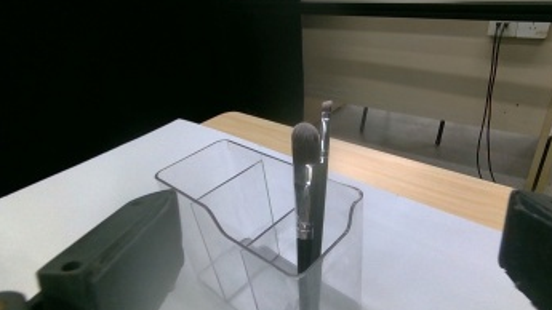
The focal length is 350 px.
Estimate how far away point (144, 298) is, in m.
0.072
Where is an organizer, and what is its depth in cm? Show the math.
Location: (231, 182)
Edges: (185, 159), (359, 300)
Apparent size = √((359 - 185)² + (300 - 159)²) = 224 px
Actual size ≈ 15.3 cm
Depth = focal length × actual size / apparent size = 350 × 15.3 / 224 = 23.9 cm
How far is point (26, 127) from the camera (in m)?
0.725
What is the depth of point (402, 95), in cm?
147.7
